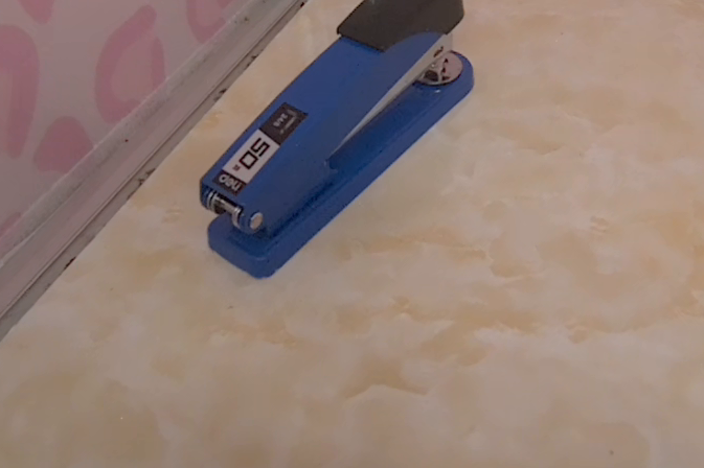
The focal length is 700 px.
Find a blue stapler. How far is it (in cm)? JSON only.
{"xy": [384, 82], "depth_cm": 29.0}
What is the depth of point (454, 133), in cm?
32.4
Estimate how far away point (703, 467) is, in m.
0.21
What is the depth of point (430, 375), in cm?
23.4
